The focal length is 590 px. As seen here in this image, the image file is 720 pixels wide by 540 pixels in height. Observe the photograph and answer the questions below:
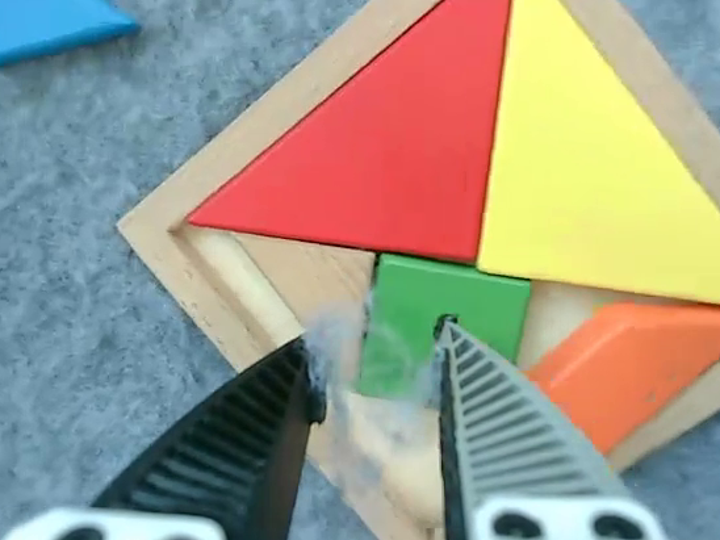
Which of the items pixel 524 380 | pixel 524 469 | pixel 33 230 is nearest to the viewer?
pixel 524 469

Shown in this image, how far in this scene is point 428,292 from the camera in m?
0.136

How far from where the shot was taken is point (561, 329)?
143 mm

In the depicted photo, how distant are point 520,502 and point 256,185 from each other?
0.088m

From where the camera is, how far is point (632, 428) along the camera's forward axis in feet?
0.451

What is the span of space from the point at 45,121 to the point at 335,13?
7.6 centimetres

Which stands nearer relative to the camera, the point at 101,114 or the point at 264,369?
the point at 264,369

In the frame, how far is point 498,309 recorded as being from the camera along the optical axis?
0.135 m

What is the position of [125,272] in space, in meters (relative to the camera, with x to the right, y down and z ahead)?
(-0.060, 0.001, 0.151)

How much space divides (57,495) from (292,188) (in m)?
0.108

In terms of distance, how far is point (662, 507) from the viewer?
0.494 ft

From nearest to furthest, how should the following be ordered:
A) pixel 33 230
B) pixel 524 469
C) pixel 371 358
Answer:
pixel 524 469
pixel 371 358
pixel 33 230

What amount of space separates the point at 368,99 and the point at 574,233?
5.4cm

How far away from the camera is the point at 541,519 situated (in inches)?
2.98

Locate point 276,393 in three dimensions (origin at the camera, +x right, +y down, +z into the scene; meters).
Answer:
(-0.015, 0.022, 0.109)

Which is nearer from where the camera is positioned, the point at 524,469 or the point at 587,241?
the point at 524,469

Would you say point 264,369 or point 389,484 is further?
point 389,484

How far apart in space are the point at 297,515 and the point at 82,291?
8.1 centimetres

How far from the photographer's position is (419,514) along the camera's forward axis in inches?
5.99

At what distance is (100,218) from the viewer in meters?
0.149

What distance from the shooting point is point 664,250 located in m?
0.129

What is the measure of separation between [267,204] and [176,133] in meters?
0.030

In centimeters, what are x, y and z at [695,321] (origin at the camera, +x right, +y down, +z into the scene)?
(7.4, 1.1, 13.1)
